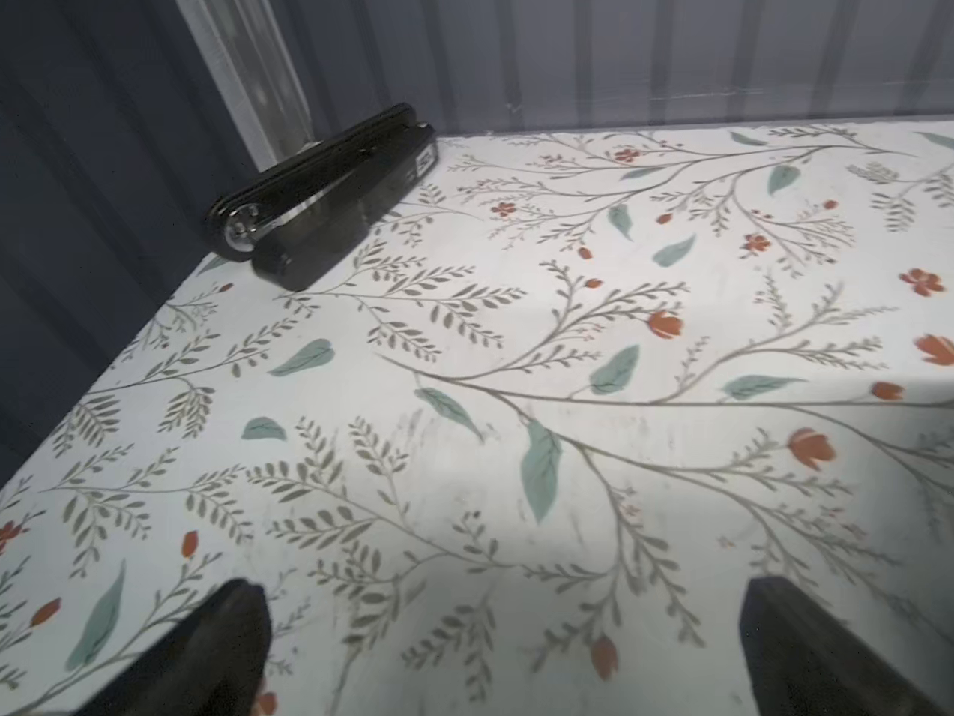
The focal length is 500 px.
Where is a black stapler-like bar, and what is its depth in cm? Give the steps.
Position in the image: (297, 219)
Endpoints: (234, 259), (433, 144)
Size in the image = √((433 - 234)² + (259 - 144)²) = 230 px
True size ≈ 14.4 cm
Depth = focal length × true size / size in the image = 500 × 14.4 / 230 = 31.3 cm
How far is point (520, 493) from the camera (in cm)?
18.8
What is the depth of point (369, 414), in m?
0.222
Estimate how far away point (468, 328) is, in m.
0.250
